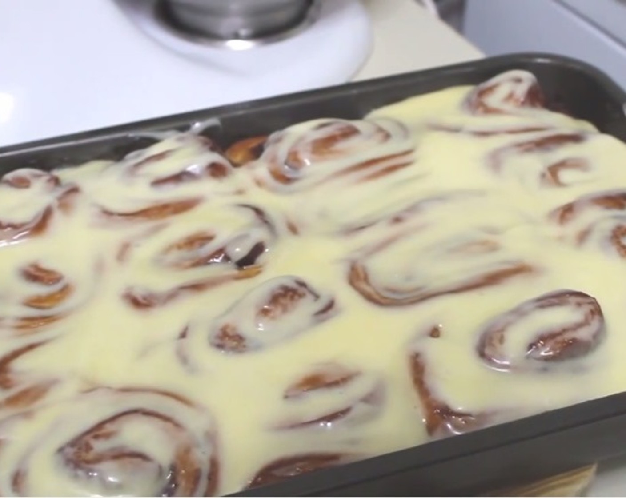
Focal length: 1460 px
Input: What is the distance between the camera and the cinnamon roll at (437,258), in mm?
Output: 640 mm
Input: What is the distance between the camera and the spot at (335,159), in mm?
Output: 701 mm
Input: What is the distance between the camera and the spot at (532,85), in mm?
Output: 733 mm
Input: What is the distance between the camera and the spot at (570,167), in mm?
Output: 693 mm
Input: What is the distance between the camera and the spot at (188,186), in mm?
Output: 681 mm
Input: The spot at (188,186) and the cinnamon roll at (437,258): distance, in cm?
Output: 12.4 cm
